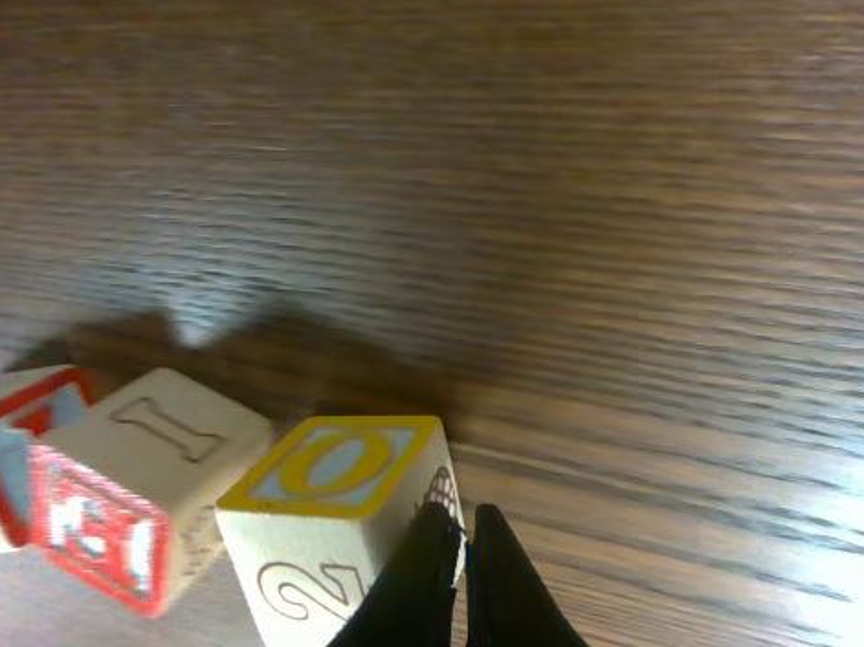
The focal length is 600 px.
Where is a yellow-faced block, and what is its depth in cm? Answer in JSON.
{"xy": [318, 510], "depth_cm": 8.7}
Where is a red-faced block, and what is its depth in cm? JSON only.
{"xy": [134, 471], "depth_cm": 10.3}
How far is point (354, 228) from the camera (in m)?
0.10
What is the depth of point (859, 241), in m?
0.08
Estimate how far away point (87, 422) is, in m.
0.11
